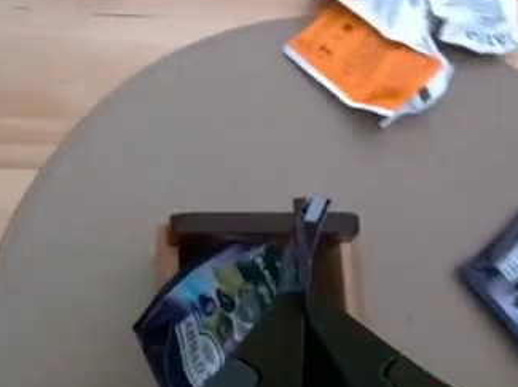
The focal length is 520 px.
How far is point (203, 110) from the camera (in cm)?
26.1
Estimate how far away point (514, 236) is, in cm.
27.2
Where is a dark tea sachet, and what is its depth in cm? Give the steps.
Position in the image: (209, 304)
Endpoints: (154, 373), (260, 243)
Size in the image = sqrt((260 - 154)^2 + (373 - 243)^2) = 168 px
True size ≈ 5.6 cm
Distance = focal length * true size / size in the image = 520 * 5.6 / 168 = 17.3 cm
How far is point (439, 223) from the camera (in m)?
0.270
